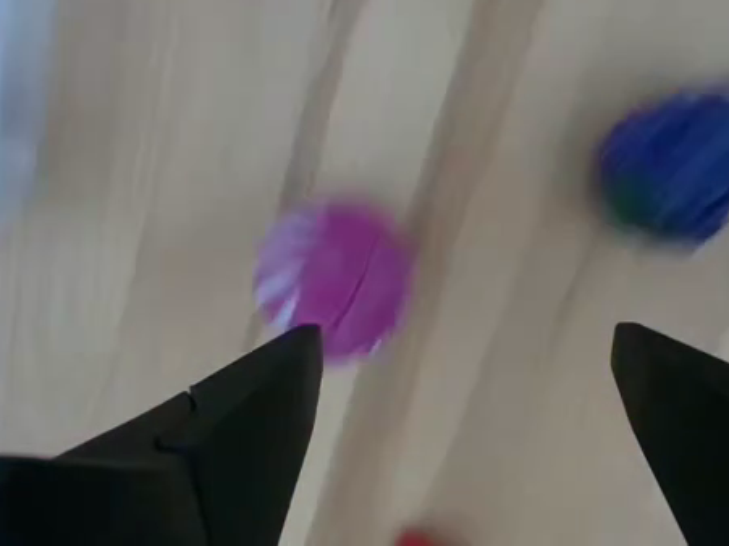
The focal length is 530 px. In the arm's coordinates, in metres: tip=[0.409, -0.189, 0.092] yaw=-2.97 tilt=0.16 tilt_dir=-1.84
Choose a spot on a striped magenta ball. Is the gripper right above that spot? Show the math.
Striped magenta ball: at (335, 278)
Spot straight below the gripper: (434, 261)
Offset right in the image ≈ -0.033 m
Offset up in the image ≈ 0.005 m (measured in the arm's xy plane; from this camera angle, the point appears below the landing spot)
Image right, in the arm's axes = (cos(yaw), sin(yaw)) = (cos(-2.97), sin(-2.97)) = (-0.985, -0.171)
Image up, in the arm's axes = (-sin(yaw), cos(yaw)) = (0.171, -0.985)
Move = offset right × image right + offset up × image up = -0.033 × (-0.985, -0.171) + 0.005 × (0.171, -0.985) = (0.033, 0.001) m
New position = tip + move = (0.409, -0.189) + (0.033, 0.001) = (0.442, -0.188) m
Length of the move = √(0.033² + 0.001²) = 0.033 m
Lined up (within 0.02 m)? 0.033 ≥ 0.02, so no
